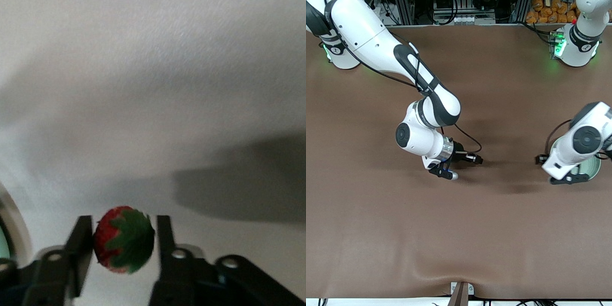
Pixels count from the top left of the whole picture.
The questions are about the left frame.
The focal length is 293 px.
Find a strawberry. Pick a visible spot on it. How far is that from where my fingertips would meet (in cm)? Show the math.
Where the fingertips would meet: pixel (123, 232), depth ~ 16.4 cm
Strawberry: pixel (122, 240), depth ~ 13.6 cm
Forward = object depth - fingertip depth = 13.6 - 16.4 = -2.8 cm
Right of the fingertips ~ 0.1 cm
Down from the fingertips ~ -0.6 cm
Distance = sqrt(forward**2 + right**2 + down**2) = sqrt((-2.8)**2 + 0.1**2 + (-0.6)**2) = 2.9 cm
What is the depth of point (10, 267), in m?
0.110
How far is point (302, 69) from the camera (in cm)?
11.6
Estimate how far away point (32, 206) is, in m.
0.316
